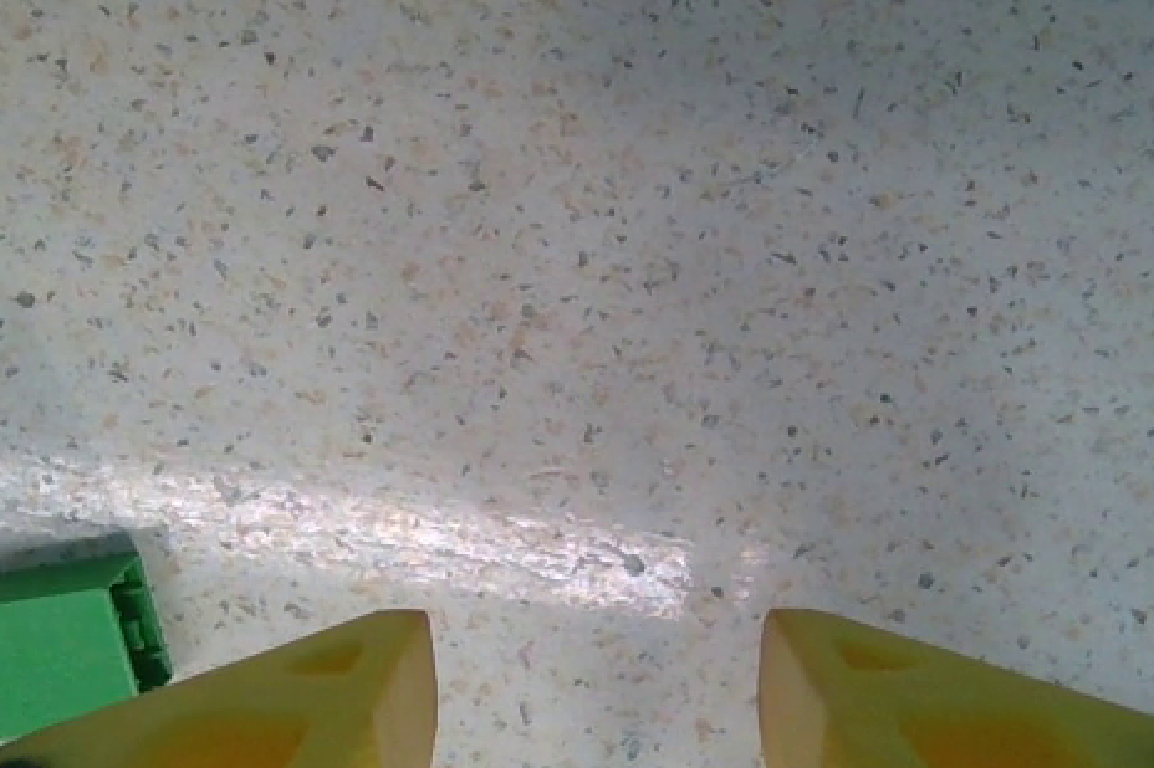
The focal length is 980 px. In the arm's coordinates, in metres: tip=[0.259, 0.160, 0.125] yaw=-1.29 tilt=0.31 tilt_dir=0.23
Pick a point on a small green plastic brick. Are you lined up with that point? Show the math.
Small green plastic brick: pixel (46, 647)
Where the gripper would land: (584, 378)
Error right in the image: about -0.112 m
Error up in the image: about -0.054 m
Image right, in the arm's axes = (cos(yaw), sin(yaw)) = (cos(-1.29), sin(-1.29)) = (0.277, -0.961)
Image up, in the arm's axes = (-sin(yaw), cos(yaw)) = (0.961, 0.277)
Move = error right * image right + error up * image up = -0.112 * (0.277, -0.961) + (-0.054) * (0.961, 0.277) = (-0.083, 0.093) m
Target = tip + move = (0.259, 0.160) + (-0.083, 0.093) = (0.176, 0.253) m
Distance to move = sqrt((-0.083)^2 + 0.093^2) = 0.125 m
Lined up (within 0.02 m)? 0.125 >= 0.02, so no
